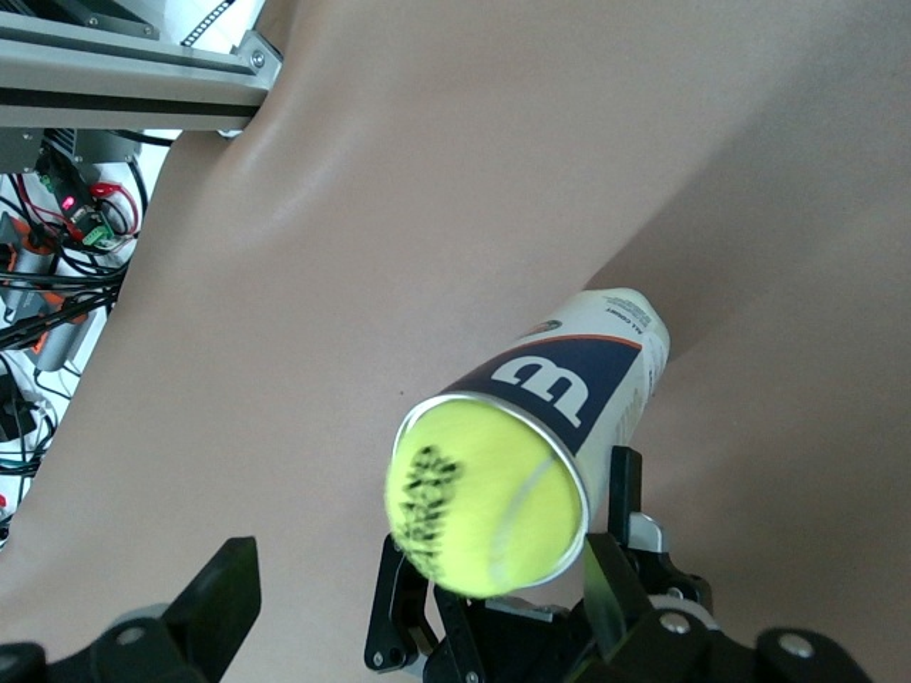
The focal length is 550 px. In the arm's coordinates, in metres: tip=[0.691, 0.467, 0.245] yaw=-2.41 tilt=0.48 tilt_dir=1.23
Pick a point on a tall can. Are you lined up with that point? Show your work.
Tall can: pixel (591, 373)
Where the gripper would land: (435, 527)
Gap right in the picture ≈ 0.031 m
Gap up in the picture ≈ 0.025 m
Picture right, in the arm's axes = (cos(yaw), sin(yaw)) = (cos(-2.41), sin(-2.41)) = (-0.744, -0.668)
Picture up, in the arm's axes = (-sin(yaw), cos(yaw)) = (0.668, -0.744)
Move = gap right * picture right + gap up * picture up = 0.031 * (-0.744, -0.668) + 0.025 * (0.668, -0.744) = (-0.006, -0.039) m
Goal = tip + move = (0.691, 0.467) + (-0.006, -0.039) = (0.685, 0.428) m
Length of the move = sqrt((-0.006)^2 + (-0.039)^2) = 0.039 m
Lined up (within 0.02 m)? 0.039 >= 0.02, so no
